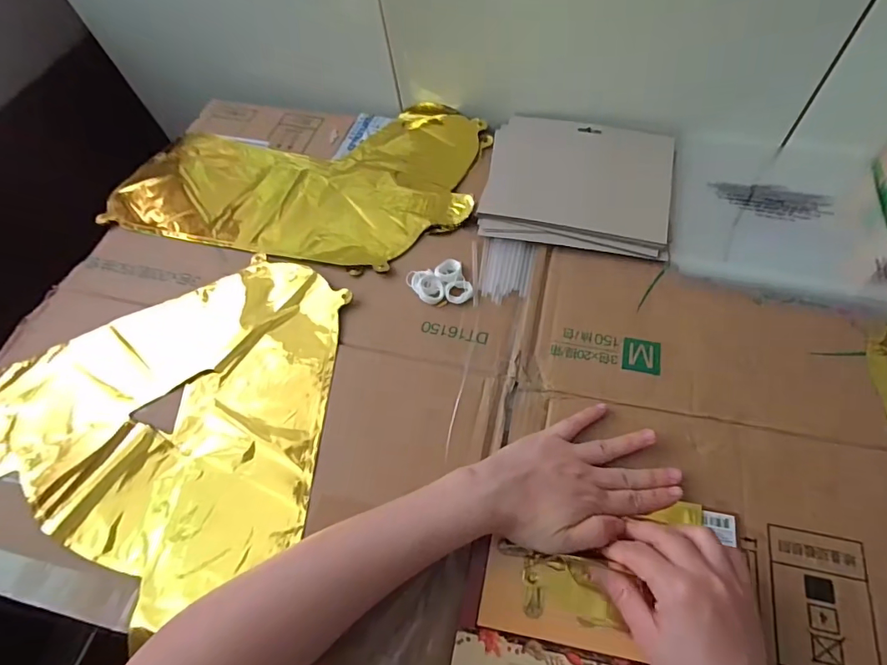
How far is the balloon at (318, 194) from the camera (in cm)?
55.5
